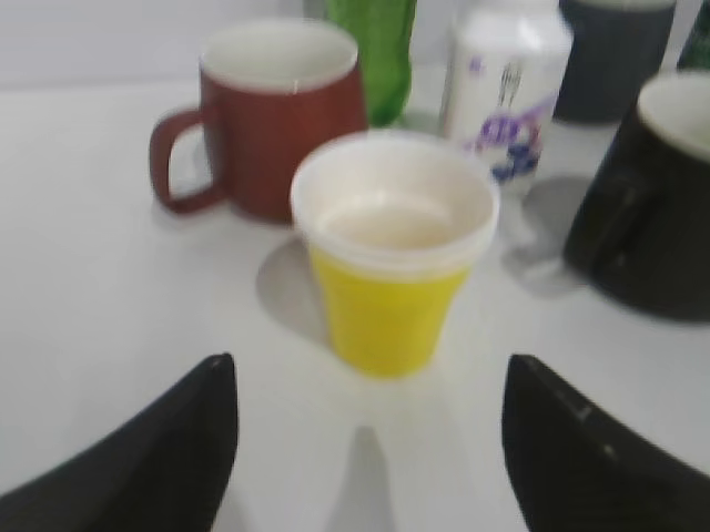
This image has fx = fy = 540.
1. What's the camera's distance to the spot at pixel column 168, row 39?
406 millimetres
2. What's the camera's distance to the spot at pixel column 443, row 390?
225 millimetres
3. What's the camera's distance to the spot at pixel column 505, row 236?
295 millimetres
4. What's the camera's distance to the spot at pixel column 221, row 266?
276 millimetres
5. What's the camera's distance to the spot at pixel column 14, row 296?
259 millimetres
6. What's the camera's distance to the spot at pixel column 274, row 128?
253 millimetres
